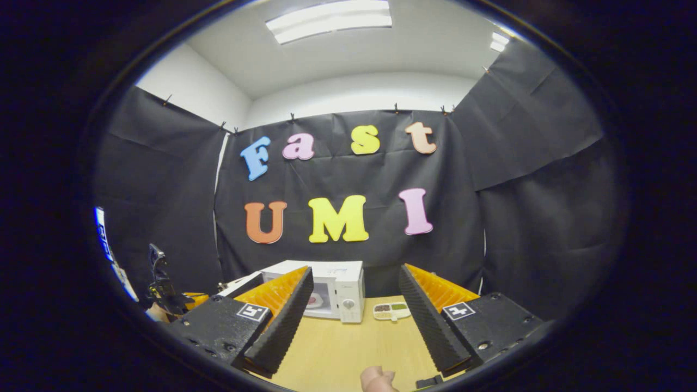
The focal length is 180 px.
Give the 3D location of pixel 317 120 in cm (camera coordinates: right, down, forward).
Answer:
(-24.7, -69.1, 118.9)

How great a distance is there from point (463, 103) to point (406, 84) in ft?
3.549

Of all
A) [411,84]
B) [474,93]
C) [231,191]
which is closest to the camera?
[474,93]

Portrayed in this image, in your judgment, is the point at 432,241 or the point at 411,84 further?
the point at 411,84

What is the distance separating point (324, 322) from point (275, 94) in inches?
107.04

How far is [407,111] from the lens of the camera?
3.746ft

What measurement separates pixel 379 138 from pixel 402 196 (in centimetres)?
47.4

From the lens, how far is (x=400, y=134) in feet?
3.592

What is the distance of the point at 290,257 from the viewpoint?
950 mm

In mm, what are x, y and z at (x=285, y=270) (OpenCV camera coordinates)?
(-285, 353, 669)

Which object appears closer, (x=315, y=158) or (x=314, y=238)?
(x=314, y=238)

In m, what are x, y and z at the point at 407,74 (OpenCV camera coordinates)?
(0.754, -1.889, 1.645)

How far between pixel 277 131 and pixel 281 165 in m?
0.364

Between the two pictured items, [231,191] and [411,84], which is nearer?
[231,191]

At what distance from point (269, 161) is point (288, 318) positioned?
1.234 m

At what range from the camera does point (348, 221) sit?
100.5cm

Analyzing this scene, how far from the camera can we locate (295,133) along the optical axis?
3.832 ft

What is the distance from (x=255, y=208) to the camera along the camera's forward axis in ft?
3.370

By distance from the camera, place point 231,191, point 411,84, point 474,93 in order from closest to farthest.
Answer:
point 474,93 < point 231,191 < point 411,84

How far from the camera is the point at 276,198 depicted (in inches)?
41.07

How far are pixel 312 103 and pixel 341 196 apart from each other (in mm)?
1408

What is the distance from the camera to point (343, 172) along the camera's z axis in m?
1.082

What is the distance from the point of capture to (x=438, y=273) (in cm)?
85.6
